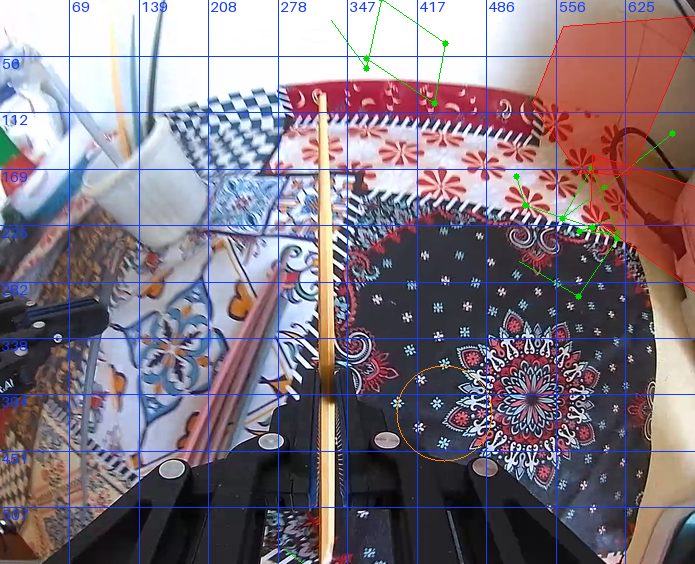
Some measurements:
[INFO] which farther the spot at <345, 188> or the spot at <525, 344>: spot at <345, 188>
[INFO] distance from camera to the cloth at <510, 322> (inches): 6.9
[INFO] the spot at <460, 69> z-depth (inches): 8.8
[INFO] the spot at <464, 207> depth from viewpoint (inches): 8.7
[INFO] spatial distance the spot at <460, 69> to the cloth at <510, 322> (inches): 8.7
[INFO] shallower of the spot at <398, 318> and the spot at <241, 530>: spot at <241, 530>
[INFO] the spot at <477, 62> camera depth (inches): 8.3
